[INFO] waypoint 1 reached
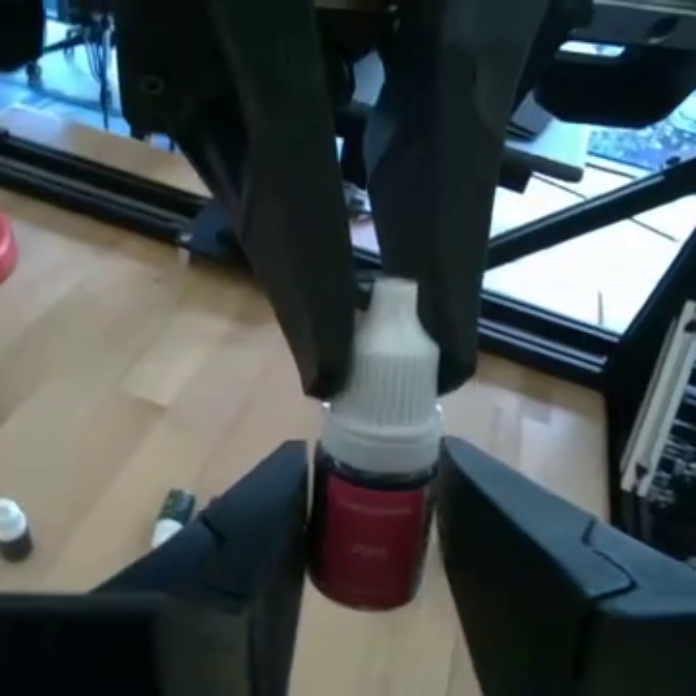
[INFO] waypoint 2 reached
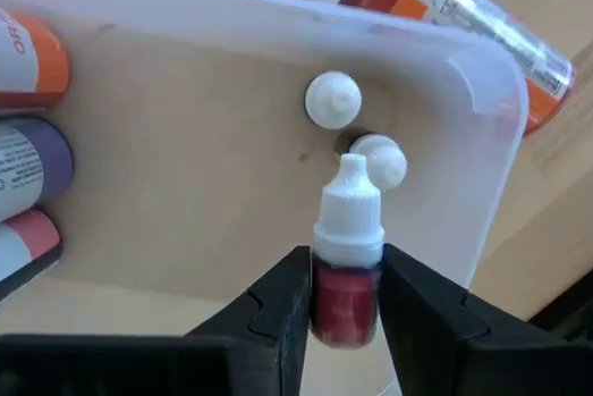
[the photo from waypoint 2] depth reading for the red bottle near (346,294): 8.9 centimeters.
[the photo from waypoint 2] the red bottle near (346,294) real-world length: 4.8 centimeters.
